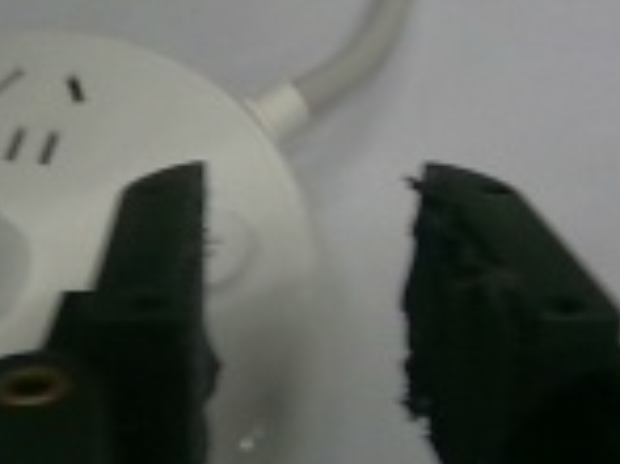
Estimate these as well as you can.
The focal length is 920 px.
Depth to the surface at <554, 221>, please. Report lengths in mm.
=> 184 millimeters
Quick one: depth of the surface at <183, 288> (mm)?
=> 83 millimeters
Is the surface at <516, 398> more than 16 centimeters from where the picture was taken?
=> no
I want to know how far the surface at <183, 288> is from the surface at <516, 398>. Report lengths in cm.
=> 3.0 centimeters
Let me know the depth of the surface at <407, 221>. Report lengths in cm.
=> 18.5 centimeters
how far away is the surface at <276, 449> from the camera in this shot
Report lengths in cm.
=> 13.8 centimeters
